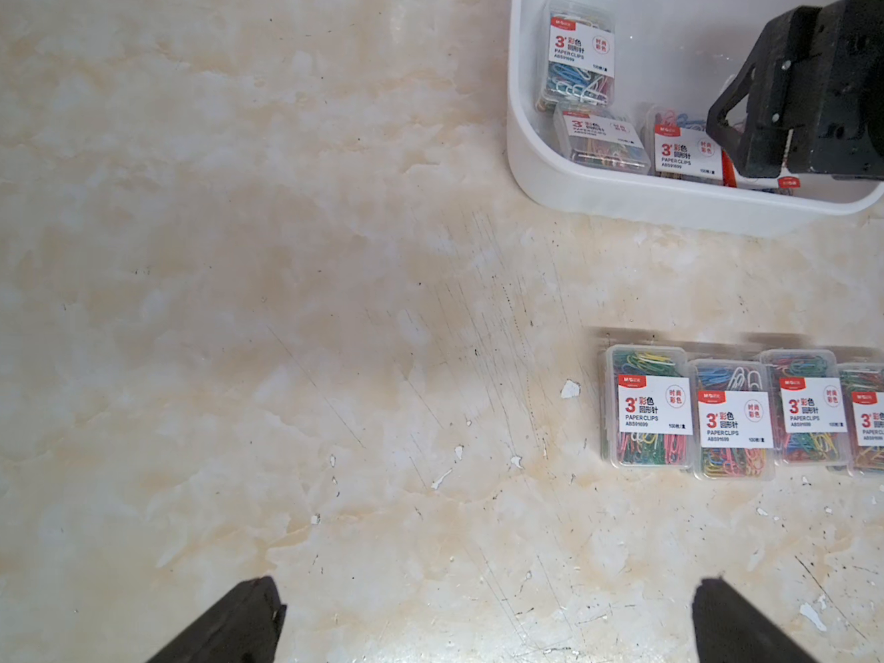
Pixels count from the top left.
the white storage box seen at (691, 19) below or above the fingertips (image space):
above
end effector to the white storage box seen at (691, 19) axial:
32.7 cm
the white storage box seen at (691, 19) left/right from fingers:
15.6 cm to the right
